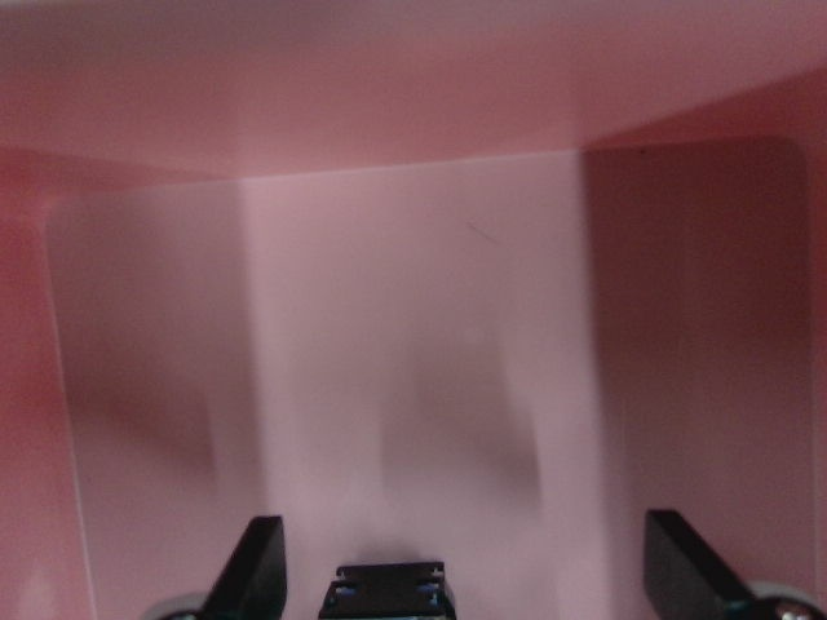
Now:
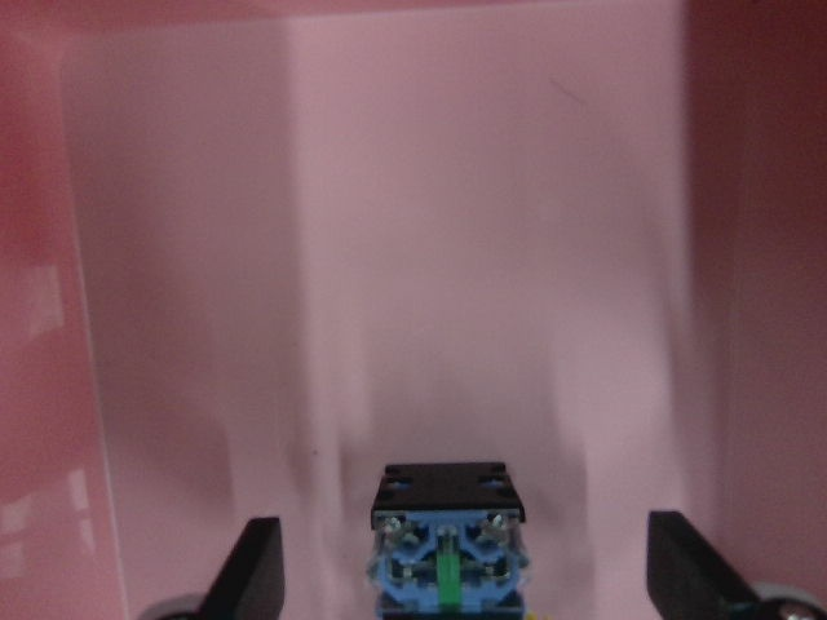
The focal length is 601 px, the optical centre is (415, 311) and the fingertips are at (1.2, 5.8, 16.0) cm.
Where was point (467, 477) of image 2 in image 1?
[405, 582]
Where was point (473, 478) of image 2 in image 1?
[411, 582]
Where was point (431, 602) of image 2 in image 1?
out of view
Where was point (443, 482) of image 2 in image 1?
[383, 589]
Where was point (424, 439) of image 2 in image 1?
[371, 544]
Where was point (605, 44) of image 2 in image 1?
[513, 193]
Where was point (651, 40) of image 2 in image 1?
[554, 189]
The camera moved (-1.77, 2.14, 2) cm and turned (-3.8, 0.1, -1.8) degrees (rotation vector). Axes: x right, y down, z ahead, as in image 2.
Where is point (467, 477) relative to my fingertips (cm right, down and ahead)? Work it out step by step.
Same point in image 1: (405, 582)
Lens distortion: small
Without the rotation = (405, 582) rotated by (3.8, -0.1, 1.8) degrees = (397, 535)
Disparity in x = 397 - 467 = -70 px
Pixels from centre = 397 - 415 = -18 px
Depth = (focal length * move right - pixels from centre * move ahead) / disparity = (601 * (-1.77) - (-18) * 2) / (-70) = (-1063.77 - (-36)) / (-70) = -1027.77 / (-70) = 14.7 cm
Right of the camera = (x - centre x) * depth / focal length = (467 - 415) * 14.7 / 601 = 1.3 cm
Down from the camera = (y - centre y) * depth / focal length = (477 - 311) * 14.7 / 601 = 4.1 cm
From the fingertips = (right, down, depth) - fingertips = (1.3, 4.1, 14.7) - (1.2, 5.8, 16.0) = (0.1, -1.7, -1.3) cm
Is that point where the fingertips would close? no
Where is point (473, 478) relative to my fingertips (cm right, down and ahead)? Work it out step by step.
Same point in image 1: (411, 582)
Lens distortion: small
Without the rotation = (411, 582) rotated by (3.8, -0.1, 1.8) degrees = (402, 535)
Disparity in x = 402 - 473 = -71 px
Pixels from centre = 402 - 415 = -13 px
Depth = (focal length * move right - pixels from centre * move ahead) / disparity = (601 * (-1.77) - (-13) * 2) / (-71) = (-1063.77 - (-26)) / (-71) = -1037.77 / (-71) = 14.6 cm
Right of the camera = (x - centre x) * depth / focal length = (473 - 415) * 14.6 / 601 = 1.4 cm
Down from the camera = (y - centre y) * depth / focal length = (478 - 311) * 14.6 / 601 = 4.1 cm
From the fingertips = (right, down, depth) - fingertips = (1.4, 4.1, 14.6) - (1.2, 5.8, 16.0) = (0.2, -1.7, -1.4) cm
Is that point where the fingertips would close? no
